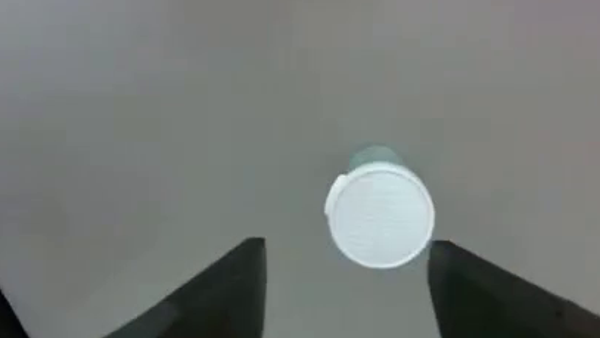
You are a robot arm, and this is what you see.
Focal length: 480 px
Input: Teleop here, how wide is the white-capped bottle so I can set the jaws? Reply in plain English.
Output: Probably around 3.0cm.
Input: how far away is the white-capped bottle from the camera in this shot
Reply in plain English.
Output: Its depth is about 12.6cm.
